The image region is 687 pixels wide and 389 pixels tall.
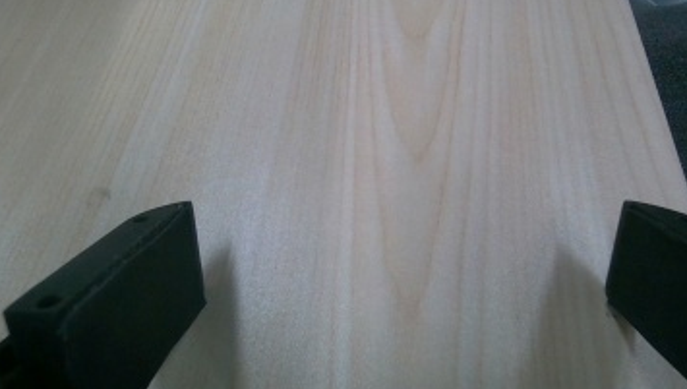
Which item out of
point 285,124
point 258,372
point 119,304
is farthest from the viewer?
point 285,124

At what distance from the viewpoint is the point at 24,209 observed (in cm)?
11.1

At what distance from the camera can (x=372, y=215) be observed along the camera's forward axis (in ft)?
0.349

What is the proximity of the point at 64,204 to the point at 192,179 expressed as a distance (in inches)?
1.30

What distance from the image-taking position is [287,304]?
0.098m

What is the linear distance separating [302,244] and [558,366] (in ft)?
0.209

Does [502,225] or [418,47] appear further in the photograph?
[418,47]

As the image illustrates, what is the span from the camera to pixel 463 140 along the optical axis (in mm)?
115

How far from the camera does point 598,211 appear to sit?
0.104 metres

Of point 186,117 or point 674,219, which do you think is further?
point 186,117

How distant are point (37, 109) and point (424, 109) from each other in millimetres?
112

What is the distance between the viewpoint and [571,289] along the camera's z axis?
0.096 meters

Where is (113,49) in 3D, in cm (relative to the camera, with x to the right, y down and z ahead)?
(-7.2, -4.6, 13.4)

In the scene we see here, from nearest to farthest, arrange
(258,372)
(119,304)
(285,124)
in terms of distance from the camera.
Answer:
(119,304) < (258,372) < (285,124)

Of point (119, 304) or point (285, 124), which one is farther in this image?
point (285, 124)

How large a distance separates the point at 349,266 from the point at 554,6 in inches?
4.38

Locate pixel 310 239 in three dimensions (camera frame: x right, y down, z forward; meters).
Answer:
(-0.008, 0.011, 0.104)

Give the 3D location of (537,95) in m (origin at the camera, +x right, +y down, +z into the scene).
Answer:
(0.057, -0.029, 0.121)

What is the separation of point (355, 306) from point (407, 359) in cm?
1.6

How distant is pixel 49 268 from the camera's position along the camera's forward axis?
4.10 inches

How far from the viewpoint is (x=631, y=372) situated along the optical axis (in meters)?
0.088

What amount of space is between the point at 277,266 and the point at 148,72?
0.246ft

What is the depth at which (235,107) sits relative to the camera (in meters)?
0.123
